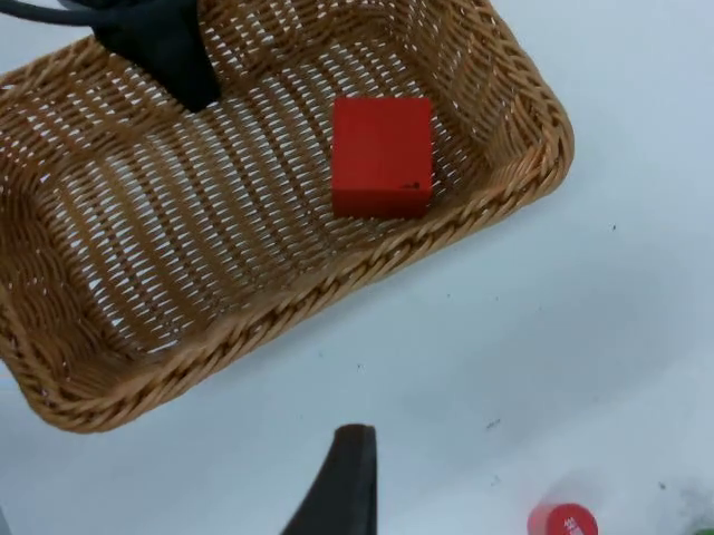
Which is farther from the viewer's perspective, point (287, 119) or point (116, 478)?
point (287, 119)

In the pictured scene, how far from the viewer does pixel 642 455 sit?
459mm

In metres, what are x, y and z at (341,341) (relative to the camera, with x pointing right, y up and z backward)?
(-0.011, -0.040, -0.492)

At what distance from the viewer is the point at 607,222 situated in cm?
52.2

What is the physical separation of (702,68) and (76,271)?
0.521 meters

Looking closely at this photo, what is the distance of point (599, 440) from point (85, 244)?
0.387 meters

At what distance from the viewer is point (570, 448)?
46.2cm

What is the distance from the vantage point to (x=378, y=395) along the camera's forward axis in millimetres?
477

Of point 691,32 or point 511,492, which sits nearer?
point 511,492

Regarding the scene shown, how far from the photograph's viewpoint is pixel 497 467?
0.458 metres

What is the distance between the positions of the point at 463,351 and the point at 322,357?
0.101 metres

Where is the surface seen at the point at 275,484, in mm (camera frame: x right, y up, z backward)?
(-55, -132, -457)

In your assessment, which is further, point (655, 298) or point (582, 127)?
point (582, 127)

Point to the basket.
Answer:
(492, 206)

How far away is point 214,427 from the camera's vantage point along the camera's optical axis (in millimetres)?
472

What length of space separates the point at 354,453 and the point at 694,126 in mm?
546

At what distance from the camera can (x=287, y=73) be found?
548 millimetres

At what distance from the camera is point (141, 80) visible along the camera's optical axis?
0.489 metres

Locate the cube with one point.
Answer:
(380, 154)
